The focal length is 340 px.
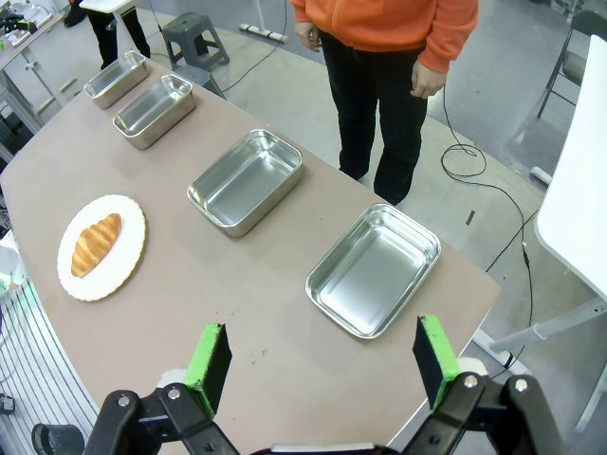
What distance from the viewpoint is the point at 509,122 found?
67.49 inches

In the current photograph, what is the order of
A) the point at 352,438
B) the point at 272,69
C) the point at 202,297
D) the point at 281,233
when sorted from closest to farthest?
the point at 352,438 → the point at 202,297 → the point at 281,233 → the point at 272,69

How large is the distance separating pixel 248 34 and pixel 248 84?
700mm

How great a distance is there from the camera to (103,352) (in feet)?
1.637

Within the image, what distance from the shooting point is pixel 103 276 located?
55.0cm

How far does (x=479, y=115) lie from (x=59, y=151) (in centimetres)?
203.4

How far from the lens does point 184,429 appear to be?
0.084m

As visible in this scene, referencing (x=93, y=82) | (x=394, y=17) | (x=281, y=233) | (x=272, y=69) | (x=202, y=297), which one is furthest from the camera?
(x=272, y=69)

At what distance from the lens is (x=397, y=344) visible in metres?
0.461

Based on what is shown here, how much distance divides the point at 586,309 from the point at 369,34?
2.692 feet

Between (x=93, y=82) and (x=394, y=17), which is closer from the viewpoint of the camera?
(x=394, y=17)

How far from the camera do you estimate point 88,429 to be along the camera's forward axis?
562 mm

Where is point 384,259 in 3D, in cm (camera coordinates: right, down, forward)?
(12.5, 3.8, 52.3)

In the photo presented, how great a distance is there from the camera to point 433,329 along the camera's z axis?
0.129 m

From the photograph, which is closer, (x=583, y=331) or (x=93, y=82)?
(x=93, y=82)

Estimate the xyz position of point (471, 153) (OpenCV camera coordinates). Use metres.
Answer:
(0.894, -0.434, 1.645)

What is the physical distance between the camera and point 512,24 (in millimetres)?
2213

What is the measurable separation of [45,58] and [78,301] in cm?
398.3

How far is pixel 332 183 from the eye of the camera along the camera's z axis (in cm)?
59.3

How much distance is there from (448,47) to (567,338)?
1.318 metres

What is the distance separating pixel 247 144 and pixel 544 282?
4.702 feet

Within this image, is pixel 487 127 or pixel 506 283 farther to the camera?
pixel 487 127

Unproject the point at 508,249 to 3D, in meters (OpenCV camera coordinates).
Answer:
(0.942, 0.070, 1.385)
